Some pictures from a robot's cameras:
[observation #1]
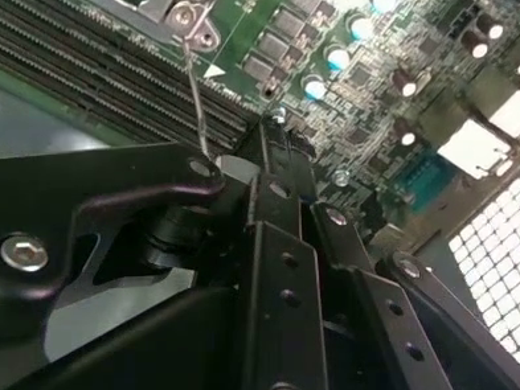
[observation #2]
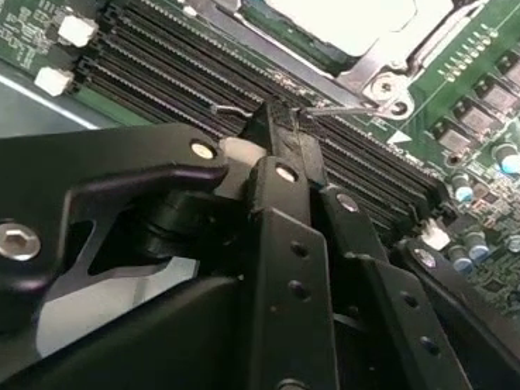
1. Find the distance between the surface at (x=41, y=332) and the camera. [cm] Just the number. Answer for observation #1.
7.1
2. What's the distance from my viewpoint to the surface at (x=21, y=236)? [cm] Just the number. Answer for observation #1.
7.1
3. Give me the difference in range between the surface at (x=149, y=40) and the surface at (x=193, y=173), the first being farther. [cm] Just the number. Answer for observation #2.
7.8
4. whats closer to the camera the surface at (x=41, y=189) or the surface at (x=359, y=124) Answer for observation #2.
surface at (x=41, y=189)
